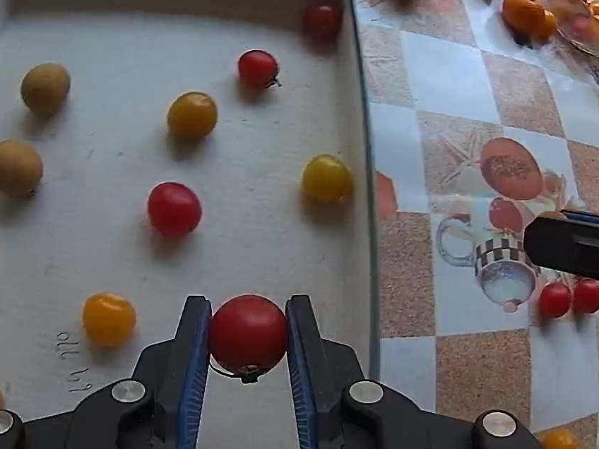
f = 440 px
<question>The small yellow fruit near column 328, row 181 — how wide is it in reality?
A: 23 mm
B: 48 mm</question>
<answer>A</answer>
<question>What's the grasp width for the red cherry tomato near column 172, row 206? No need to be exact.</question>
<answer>22 mm</answer>
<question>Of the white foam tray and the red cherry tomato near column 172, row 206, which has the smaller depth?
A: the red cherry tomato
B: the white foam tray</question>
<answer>A</answer>
